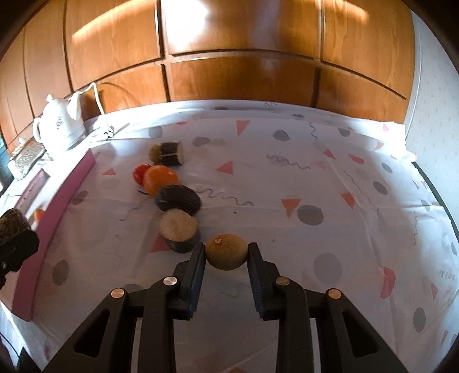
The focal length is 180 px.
Prompt: A robot reported the tomato @ <139, 174> as the less distant object compared with the small tan round fruit @ <227, 252>. Was that report accurate? Format: JSON
Response: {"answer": "no"}

Prompt: Turned a quarter turn counterclockwise, would the small tan round fruit @ <227, 252> sit above the tomato @ <139, 174> in the picture? Format: JSON
Response: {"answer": "yes"}

Prompt: In a horizontally flipped copy of this photo, is the small tan round fruit @ <227, 252> to the left or right of the tomato @ <139, 174>? Format: JSON
Response: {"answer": "left"}

